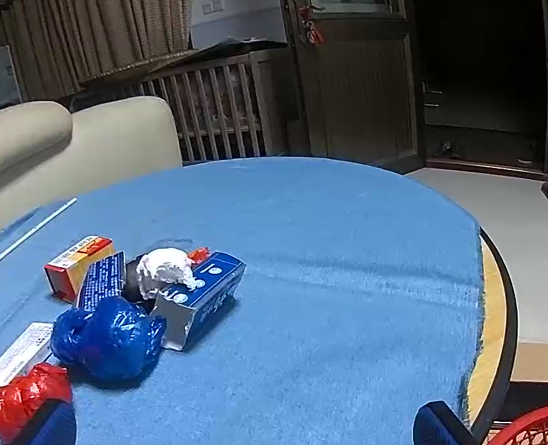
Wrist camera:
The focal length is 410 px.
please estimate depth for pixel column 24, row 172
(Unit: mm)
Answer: 768
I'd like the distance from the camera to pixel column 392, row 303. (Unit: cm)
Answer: 35.5
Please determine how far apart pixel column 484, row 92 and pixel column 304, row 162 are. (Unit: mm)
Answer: 3071
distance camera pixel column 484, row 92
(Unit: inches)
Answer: 121.2
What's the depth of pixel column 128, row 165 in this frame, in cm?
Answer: 101.5
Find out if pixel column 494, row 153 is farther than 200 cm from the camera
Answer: yes
